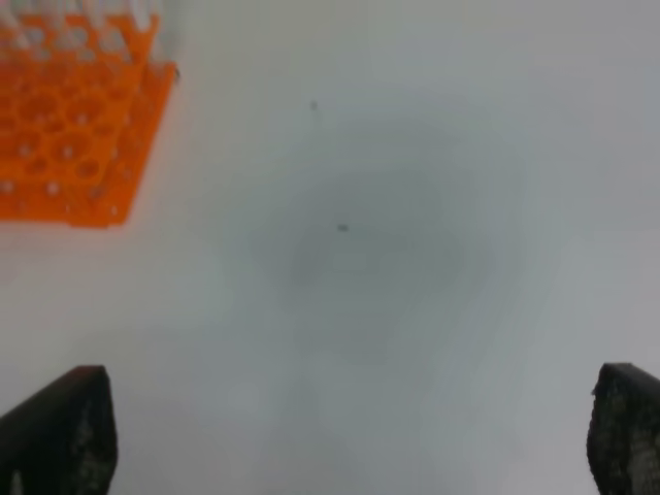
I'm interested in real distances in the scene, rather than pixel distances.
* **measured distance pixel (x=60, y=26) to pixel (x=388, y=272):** 30.9 cm
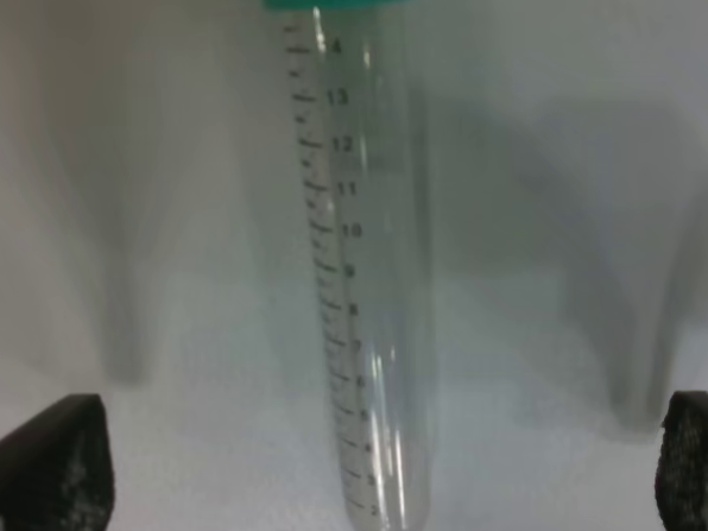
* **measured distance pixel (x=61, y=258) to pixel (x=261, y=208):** 3.7 cm
